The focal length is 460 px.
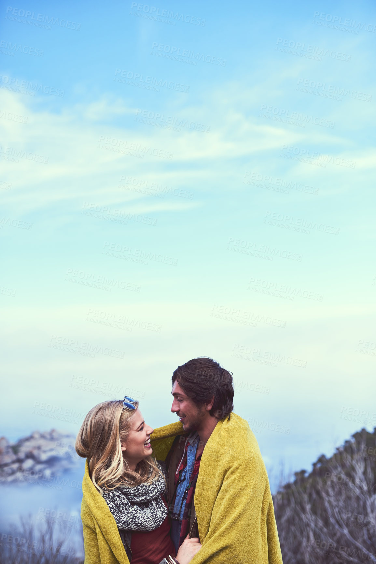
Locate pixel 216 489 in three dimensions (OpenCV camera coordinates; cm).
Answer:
(10, 73, 162)

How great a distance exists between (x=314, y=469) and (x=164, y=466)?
348 centimetres

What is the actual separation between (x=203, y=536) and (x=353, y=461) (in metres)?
3.82

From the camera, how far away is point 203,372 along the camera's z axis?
1791mm

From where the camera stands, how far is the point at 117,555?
1577 mm

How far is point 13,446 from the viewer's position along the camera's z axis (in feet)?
16.1

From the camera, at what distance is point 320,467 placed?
4883 mm

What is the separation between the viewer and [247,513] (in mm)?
1576

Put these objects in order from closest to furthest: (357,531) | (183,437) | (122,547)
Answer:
(122,547) → (183,437) → (357,531)

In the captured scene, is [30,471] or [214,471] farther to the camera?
[30,471]

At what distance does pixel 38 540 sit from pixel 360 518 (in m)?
3.22

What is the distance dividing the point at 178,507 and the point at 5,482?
12.0ft

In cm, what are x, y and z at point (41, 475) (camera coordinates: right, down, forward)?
(-151, 199, 471)

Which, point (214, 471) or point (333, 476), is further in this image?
point (333, 476)

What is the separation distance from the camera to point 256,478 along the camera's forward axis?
5.32 ft

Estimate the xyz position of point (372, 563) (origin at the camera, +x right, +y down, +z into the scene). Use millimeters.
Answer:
(1801, 2749, 4469)

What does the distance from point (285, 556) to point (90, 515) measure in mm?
3937

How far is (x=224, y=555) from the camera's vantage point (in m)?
1.57

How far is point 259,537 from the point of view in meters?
1.65

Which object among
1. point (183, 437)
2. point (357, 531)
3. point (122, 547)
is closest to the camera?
point (122, 547)

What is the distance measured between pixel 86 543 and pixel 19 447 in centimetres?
367

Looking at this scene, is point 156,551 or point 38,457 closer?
point 156,551

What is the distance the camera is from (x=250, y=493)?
1.59m
